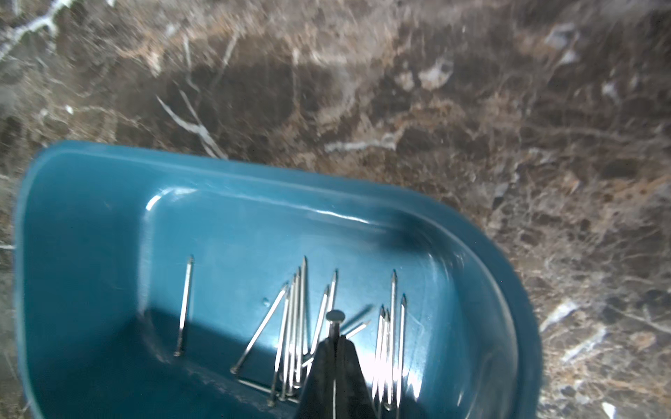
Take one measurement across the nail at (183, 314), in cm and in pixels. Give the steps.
Actual span ≈ 7.7 cm
Edge pixels: (177, 356), (192, 256)
Span in pixels = √((192 - 177)² + (356 - 256)²) = 101 px
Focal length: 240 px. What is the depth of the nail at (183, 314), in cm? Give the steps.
Distance from the camera = focal length · actual span / span in pixels = 240 · 7.7 / 101 = 18.3 cm
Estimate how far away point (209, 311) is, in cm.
17.6
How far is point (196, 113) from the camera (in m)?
0.169
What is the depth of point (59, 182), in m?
0.126
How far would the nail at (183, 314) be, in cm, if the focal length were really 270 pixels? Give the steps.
Distance from the camera = focal length · actual span / span in pixels = 270 · 7.7 / 101 = 20.6 cm
